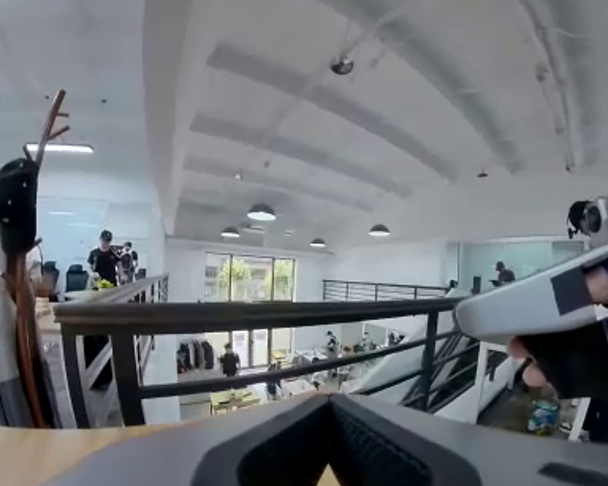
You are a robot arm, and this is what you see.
**distance from camera to point (507, 304)? A rough figure will do.**
approx. 0.1 m

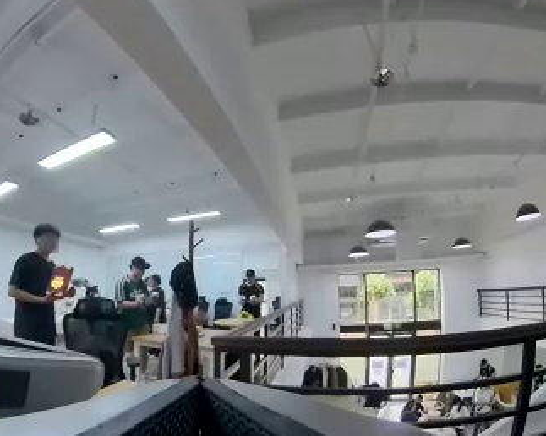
**distance from camera to point (414, 120)? A rough figure will do.**
approx. 3.9 m

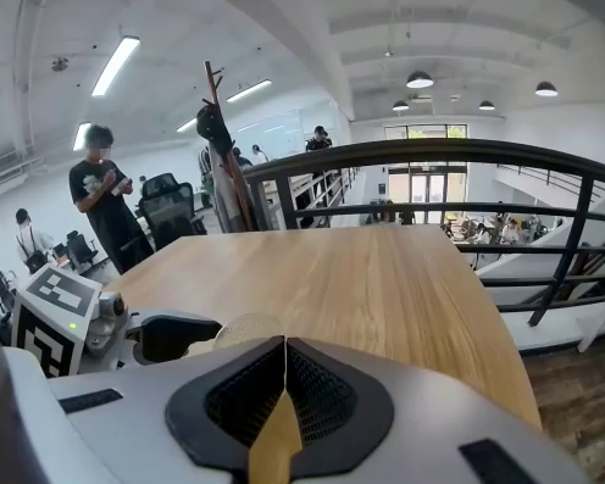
**distance from camera to point (289, 224)? A rough figure will do.**
approx. 0.8 m

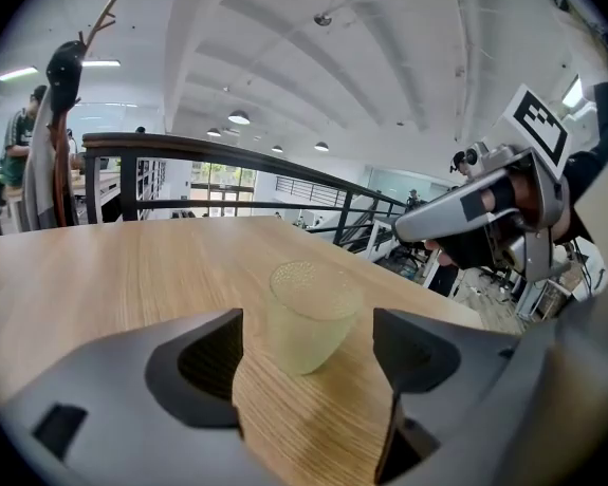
**distance from camera to point (269, 103)? A rough figure will do.**
approx. 4.0 m

